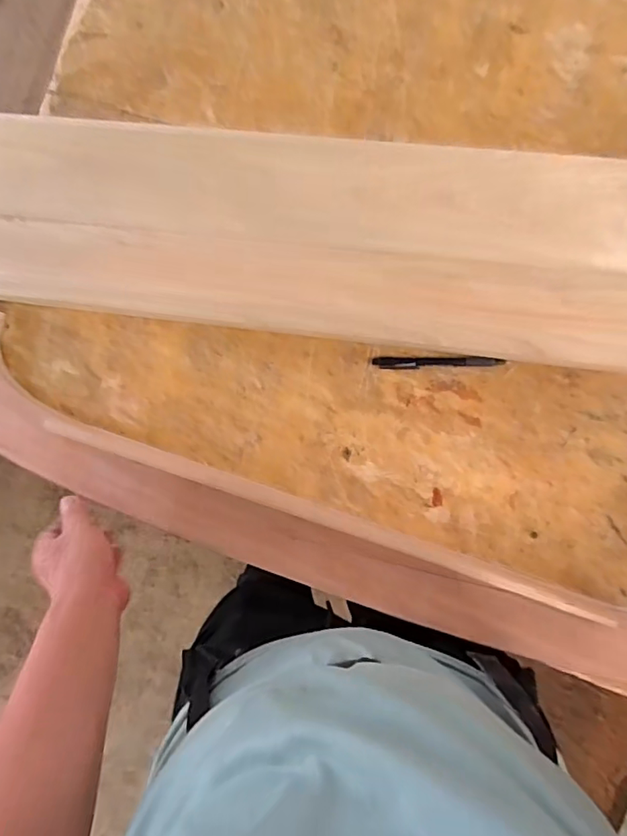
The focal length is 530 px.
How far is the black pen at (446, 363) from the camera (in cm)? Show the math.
Edge pixels: (370, 363), (505, 364)
True span across the view ≈ 13.9 cm
Apparent span = √((505 - 370)² + (364 - 363)²) = 135 px
Distance = focal length × true span / apparent span = 530 × 13.9 / 135 = 54.6 cm
